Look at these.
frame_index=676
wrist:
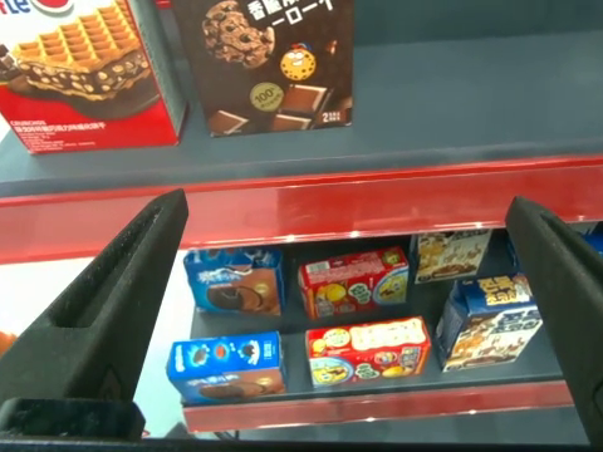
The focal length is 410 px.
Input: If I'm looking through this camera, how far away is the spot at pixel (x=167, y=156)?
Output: 243 millimeters
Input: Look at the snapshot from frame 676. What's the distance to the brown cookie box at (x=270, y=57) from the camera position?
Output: 214 millimeters
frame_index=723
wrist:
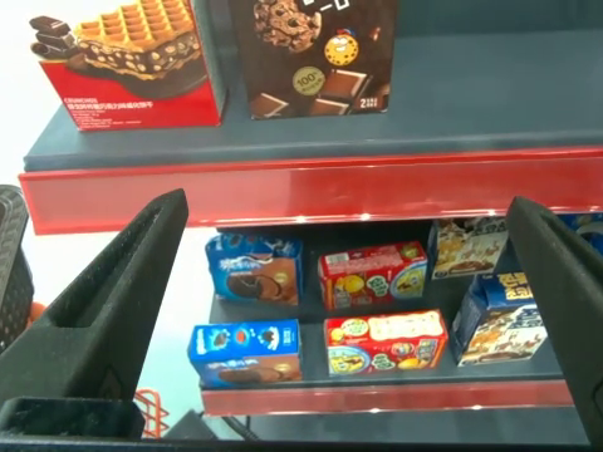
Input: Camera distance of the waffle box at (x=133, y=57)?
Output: 228 millimeters
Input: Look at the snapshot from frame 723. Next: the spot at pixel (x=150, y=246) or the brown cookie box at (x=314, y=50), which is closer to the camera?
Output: the spot at pixel (x=150, y=246)
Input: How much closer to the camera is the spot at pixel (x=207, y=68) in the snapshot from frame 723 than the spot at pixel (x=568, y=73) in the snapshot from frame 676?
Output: 43 millimeters
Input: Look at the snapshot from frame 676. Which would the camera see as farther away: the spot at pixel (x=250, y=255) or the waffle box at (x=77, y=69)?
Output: the spot at pixel (x=250, y=255)
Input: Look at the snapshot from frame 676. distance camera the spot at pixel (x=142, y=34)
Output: 206 millimeters
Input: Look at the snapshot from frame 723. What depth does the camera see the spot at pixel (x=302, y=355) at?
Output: 510 millimeters
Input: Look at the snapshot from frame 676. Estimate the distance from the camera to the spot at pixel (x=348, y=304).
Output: 579 millimeters
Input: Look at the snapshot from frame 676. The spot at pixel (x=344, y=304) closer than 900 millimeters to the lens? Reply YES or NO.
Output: YES
